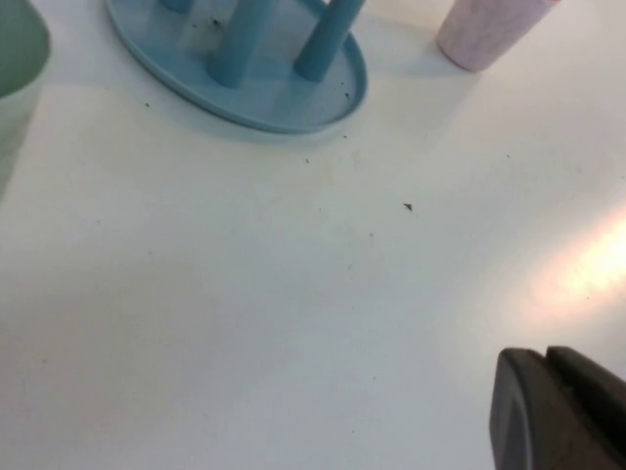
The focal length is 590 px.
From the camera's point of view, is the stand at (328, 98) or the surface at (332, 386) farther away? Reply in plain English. Ranking the surface at (332, 386) and the stand at (328, 98) by depth, the farther comes out as the stand at (328, 98).
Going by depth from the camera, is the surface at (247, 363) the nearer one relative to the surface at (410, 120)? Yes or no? Yes.
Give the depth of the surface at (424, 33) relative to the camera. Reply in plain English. Measured from the camera, the surface at (424, 33) is 53.7 cm away.
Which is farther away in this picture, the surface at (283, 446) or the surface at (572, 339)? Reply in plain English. Of the surface at (283, 446) and the surface at (572, 339), the one sitting further away is the surface at (572, 339).
